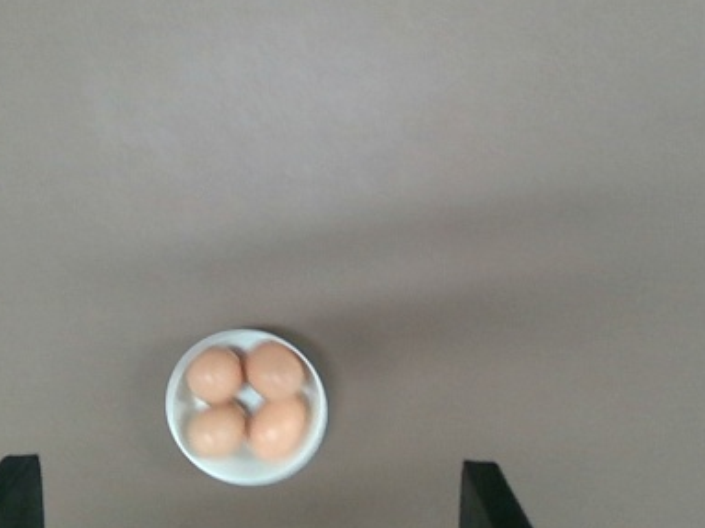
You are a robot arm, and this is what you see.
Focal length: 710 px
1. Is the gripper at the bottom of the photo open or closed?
It's open.
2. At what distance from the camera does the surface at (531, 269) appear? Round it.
58 cm or so.
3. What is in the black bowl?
The bowl is white, not black; it holds eggs.
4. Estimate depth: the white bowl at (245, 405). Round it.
Approximately 57 cm.
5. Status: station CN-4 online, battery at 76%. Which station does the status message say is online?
Station CN-4
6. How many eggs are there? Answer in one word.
Four
